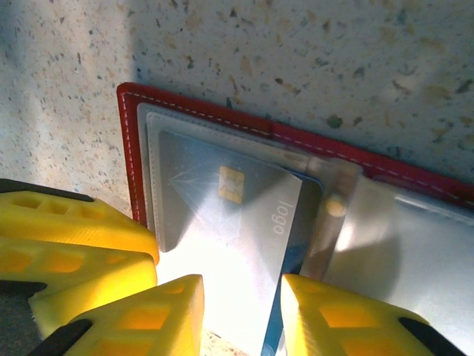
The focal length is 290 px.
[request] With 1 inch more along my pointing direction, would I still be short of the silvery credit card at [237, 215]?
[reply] nope
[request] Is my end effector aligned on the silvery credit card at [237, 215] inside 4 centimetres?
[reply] yep
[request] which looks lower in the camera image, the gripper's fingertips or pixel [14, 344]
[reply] pixel [14, 344]
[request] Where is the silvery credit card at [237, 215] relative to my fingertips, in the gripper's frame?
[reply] 0.2 centimetres left, then 2.1 centimetres up, then 1.0 centimetres forward
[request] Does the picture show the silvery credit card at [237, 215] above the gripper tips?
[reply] yep
